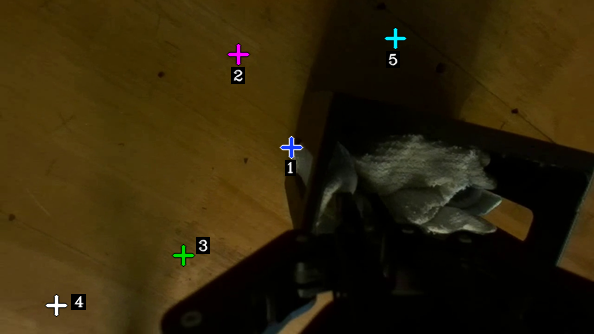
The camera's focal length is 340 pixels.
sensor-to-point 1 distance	28.4 centimetres.
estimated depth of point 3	29.8 centimetres.
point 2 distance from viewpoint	26.5 centimetres.
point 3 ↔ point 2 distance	17.7 centimetres.
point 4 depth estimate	30.0 centimetres.
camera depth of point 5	27.2 centimetres.
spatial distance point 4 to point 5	36.8 centimetres.
